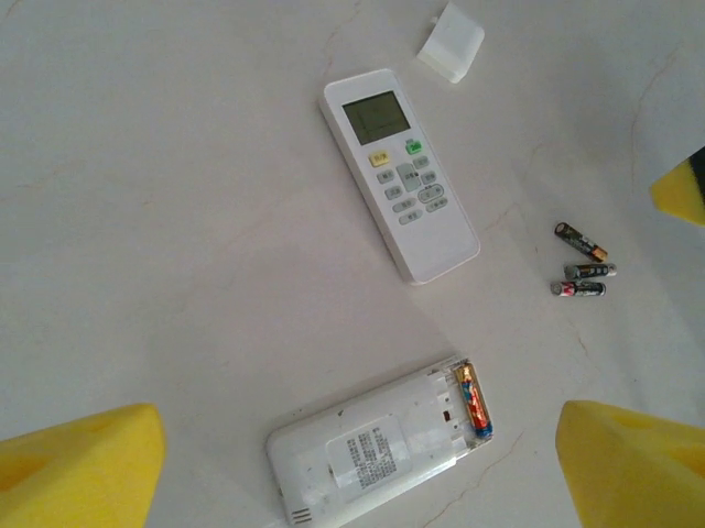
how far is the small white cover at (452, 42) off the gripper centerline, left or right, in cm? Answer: Measured left/right from the fingertips, the small white cover at (452, 42) sits 6.5 centimetres to the right.
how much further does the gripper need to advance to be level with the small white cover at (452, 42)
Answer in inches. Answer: In the gripper's forward direction, the gap from the tips to the small white cover at (452, 42) measures 10.6 inches.
